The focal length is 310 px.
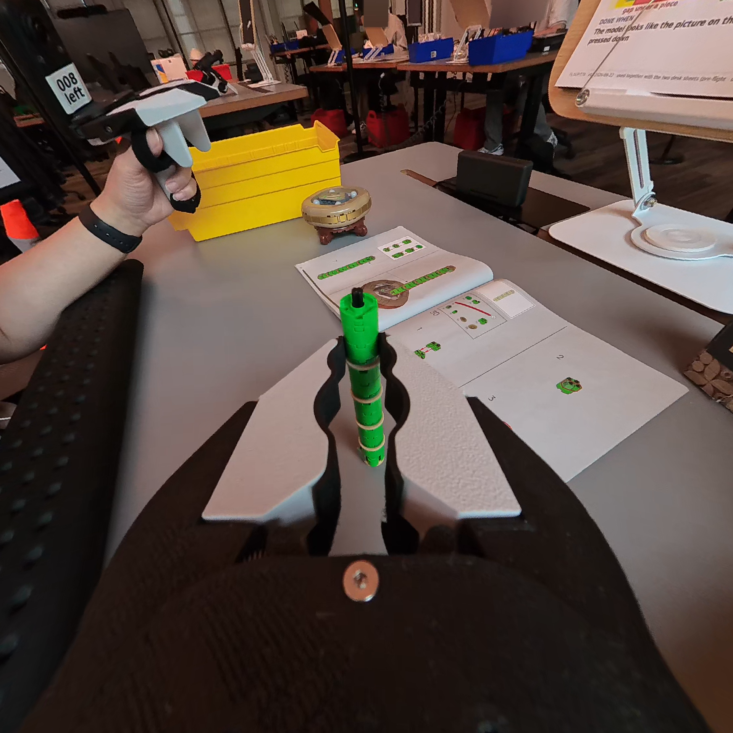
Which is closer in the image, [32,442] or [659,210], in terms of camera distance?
[32,442]

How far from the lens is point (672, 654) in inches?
5.47

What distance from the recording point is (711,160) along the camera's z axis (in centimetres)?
221.3

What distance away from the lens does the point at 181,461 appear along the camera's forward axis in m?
0.241

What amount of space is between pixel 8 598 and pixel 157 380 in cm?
17.9

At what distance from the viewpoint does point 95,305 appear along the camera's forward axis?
14.79 inches

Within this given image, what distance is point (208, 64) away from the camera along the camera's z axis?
4.846ft

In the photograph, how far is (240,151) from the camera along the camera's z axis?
2.021 ft

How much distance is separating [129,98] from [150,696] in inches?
18.82

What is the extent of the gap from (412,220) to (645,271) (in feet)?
0.996

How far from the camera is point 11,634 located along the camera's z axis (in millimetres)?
158

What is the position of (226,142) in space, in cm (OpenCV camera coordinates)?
(-27.5, -43.8, 60.2)

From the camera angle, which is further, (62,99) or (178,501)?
(62,99)

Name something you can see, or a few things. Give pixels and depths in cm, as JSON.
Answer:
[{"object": "booklet", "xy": [476, 337], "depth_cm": 28.9}, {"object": "yellow bin", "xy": [262, 186], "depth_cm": 49.5}]

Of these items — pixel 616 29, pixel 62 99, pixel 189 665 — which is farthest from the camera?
pixel 62 99

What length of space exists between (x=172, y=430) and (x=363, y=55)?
4.425m

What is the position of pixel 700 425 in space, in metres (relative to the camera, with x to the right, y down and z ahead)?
(0.227, 0.040, 0.209)

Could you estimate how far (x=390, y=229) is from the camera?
0.474 metres
